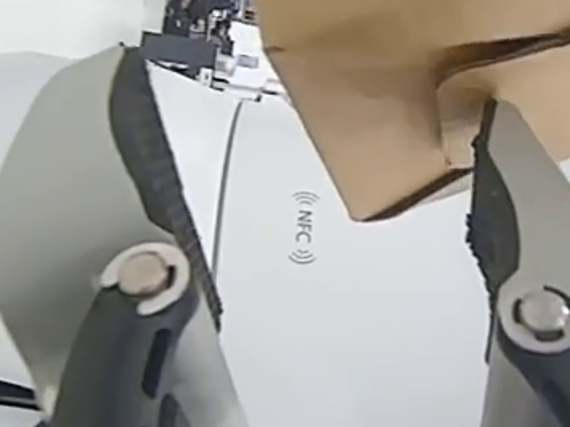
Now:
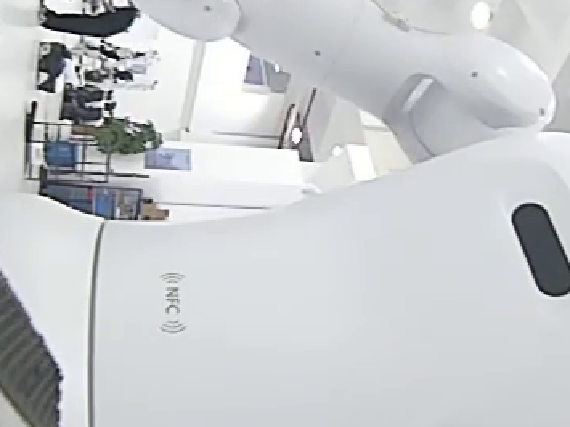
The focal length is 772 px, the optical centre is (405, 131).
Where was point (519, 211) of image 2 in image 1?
out of view
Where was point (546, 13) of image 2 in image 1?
out of view
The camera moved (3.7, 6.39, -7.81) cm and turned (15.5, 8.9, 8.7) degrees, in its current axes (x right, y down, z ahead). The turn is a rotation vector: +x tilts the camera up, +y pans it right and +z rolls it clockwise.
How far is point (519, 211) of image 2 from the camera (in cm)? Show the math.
Match in image 1: out of view, so can't triangulate
Depth ≈ 49.6 cm
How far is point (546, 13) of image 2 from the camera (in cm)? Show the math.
Match in image 1: out of view, so can't triangulate
Depth ≈ 693.4 cm
